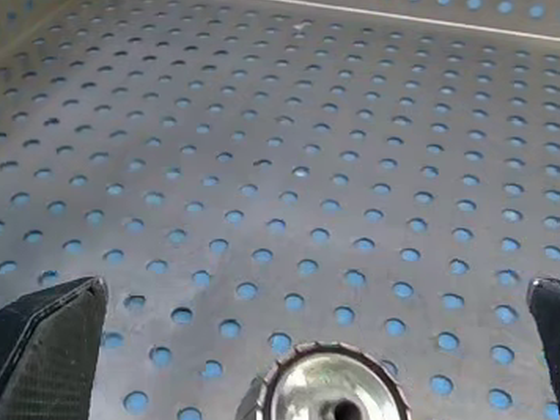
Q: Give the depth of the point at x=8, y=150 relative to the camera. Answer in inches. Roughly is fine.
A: 9in from the camera.
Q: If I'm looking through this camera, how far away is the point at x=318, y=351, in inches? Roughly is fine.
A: It's roughly 6in from the lens.
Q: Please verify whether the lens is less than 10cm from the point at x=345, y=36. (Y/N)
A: N
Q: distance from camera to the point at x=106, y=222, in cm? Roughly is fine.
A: Depth: 21cm.
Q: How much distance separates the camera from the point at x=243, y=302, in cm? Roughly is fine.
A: Its depth is about 19cm.
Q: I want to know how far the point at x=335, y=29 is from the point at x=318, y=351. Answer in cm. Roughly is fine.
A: Close to 22cm.
